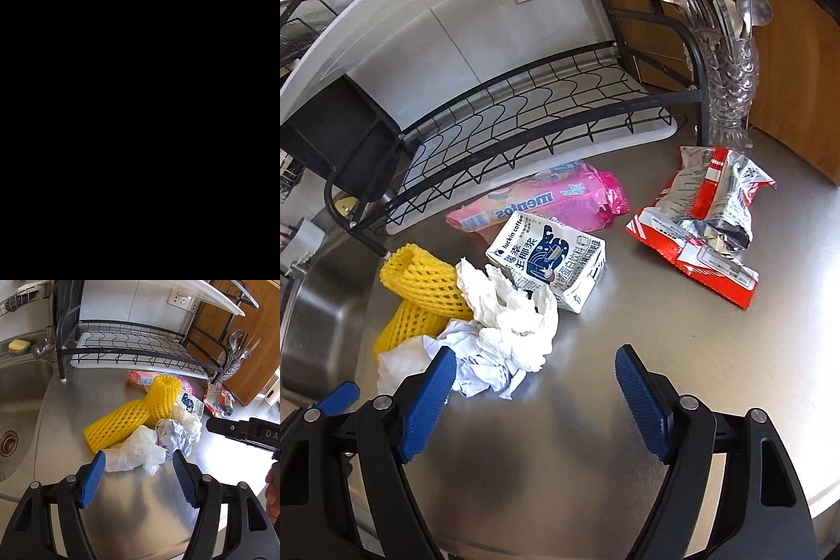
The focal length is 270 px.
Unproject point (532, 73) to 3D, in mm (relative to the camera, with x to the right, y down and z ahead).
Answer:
(-34, -328, 326)

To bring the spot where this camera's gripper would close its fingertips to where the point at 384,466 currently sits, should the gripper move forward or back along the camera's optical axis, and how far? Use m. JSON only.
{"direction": "back", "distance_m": 0.086}

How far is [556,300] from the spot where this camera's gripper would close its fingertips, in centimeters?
5.4

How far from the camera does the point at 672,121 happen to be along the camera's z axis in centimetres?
21.5

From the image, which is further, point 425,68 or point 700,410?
point 425,68

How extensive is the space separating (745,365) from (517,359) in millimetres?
148

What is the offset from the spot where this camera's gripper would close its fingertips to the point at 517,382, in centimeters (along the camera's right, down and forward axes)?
(-1.5, 3.0, 3.6)

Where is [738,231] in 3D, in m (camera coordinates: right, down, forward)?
(0.122, -0.033, 0.149)

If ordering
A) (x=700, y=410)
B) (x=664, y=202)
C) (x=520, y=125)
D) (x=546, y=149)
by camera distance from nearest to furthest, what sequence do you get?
(x=700, y=410), (x=664, y=202), (x=546, y=149), (x=520, y=125)

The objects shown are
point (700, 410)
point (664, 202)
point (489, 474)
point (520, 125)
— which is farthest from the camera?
point (520, 125)

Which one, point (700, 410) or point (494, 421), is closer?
point (700, 410)

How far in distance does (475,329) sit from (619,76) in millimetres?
357

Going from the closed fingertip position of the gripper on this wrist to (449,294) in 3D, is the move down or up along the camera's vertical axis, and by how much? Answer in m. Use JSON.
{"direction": "up", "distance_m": 0.029}

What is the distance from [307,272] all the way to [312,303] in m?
0.095

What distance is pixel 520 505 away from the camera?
133 millimetres

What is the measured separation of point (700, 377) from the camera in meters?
0.143

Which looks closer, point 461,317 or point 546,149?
point 461,317

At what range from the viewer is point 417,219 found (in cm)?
27.5

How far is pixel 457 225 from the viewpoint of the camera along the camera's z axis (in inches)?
9.57

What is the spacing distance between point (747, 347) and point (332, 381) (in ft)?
3.058

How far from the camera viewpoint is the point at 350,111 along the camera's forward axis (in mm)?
246

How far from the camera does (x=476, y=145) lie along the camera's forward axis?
11.46 inches

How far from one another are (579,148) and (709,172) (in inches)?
4.74

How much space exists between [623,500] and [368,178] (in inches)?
18.14

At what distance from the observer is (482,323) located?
0.523 feet

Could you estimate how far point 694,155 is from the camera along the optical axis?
200mm

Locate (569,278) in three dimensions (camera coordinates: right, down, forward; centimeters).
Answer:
(0.6, -0.1, 17.5)
